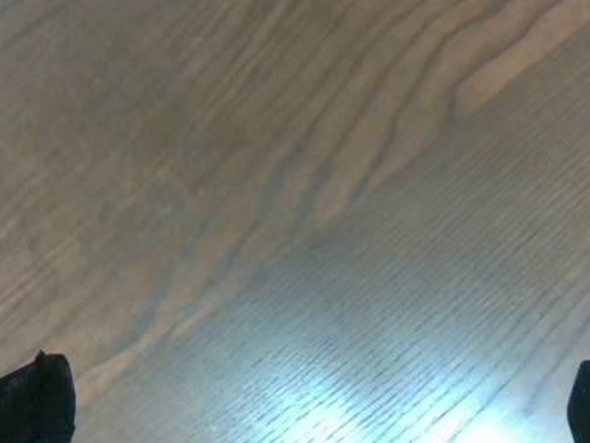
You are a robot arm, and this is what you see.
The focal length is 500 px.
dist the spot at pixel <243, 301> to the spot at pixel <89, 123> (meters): 0.142
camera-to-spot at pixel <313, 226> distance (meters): 0.306
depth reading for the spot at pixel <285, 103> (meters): 0.297
